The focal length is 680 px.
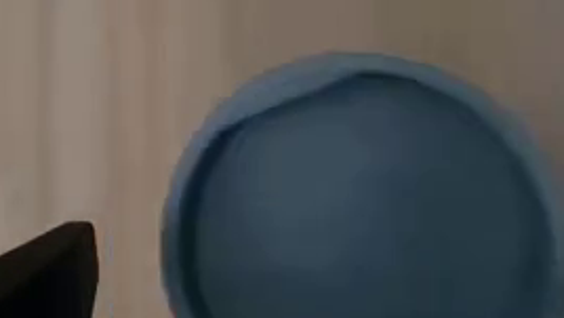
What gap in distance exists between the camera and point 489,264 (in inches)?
4.18

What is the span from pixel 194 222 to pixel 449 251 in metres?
0.041

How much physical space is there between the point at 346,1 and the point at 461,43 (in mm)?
29

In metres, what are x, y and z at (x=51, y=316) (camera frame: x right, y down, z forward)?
(-0.030, 0.020, 0.088)

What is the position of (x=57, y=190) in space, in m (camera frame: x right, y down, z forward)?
(-0.112, 0.016, 0.341)

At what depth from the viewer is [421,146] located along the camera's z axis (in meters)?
0.107

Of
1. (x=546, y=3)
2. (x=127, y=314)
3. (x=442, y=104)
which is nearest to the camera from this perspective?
(x=442, y=104)

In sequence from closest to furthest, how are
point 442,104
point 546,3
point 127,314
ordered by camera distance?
1. point 442,104
2. point 546,3
3. point 127,314

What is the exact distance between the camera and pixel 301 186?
0.360 feet

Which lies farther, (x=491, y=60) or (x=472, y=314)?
(x=491, y=60)

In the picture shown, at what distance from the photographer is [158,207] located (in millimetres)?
330

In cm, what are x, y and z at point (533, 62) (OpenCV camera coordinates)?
(5.7, -2.2, 15.2)

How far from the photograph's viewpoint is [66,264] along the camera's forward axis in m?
0.092

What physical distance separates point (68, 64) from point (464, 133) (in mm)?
271

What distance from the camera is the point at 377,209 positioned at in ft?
0.355

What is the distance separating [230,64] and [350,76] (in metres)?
0.218

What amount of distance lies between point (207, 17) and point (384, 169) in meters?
0.230

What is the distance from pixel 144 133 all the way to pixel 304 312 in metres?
0.233

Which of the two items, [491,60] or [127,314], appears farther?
[127,314]

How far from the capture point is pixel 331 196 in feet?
0.358

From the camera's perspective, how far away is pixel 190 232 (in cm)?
11.4

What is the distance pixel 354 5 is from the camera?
0.160 meters

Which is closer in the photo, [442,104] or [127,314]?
[442,104]
